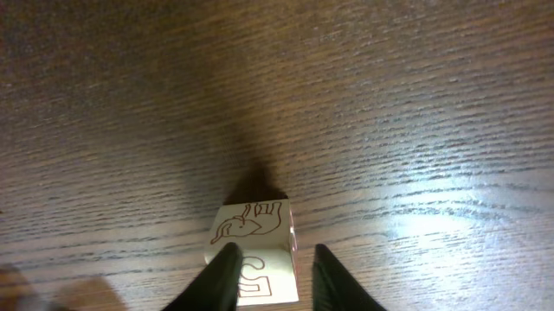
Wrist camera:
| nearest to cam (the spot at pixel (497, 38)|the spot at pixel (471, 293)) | the spot at pixel (497, 38) |
